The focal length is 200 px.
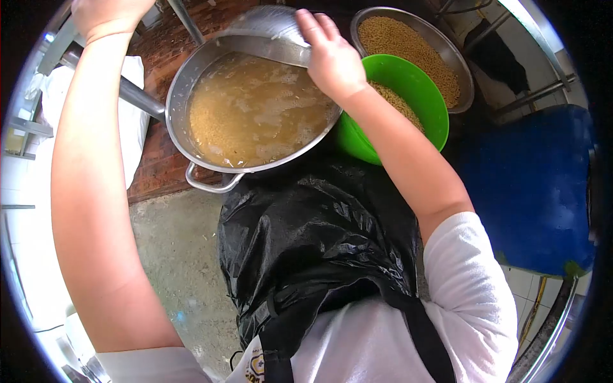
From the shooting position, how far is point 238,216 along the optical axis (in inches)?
19.75

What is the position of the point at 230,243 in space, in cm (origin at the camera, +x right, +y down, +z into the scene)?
(-18.4, 12.4, 47.3)

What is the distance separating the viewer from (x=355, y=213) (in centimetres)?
44.8

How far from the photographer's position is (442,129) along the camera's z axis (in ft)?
1.30

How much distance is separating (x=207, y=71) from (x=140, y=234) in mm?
933

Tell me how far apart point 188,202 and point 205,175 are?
0.727 ft

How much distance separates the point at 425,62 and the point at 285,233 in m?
0.96

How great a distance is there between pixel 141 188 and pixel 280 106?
73.3cm

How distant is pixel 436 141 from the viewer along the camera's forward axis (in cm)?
42.7

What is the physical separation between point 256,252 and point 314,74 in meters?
0.38

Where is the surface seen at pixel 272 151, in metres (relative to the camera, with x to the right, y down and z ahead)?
(-0.064, -0.096, 0.421)

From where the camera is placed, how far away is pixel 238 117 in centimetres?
43.2

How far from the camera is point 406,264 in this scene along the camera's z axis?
41.3 cm

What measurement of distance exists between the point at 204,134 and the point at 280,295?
1.397ft

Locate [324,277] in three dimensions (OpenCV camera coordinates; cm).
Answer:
(4.3, 15.7, 35.1)

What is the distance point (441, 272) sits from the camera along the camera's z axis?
0.19 m

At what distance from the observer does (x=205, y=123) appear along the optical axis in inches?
17.73

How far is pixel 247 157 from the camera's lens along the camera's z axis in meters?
0.43
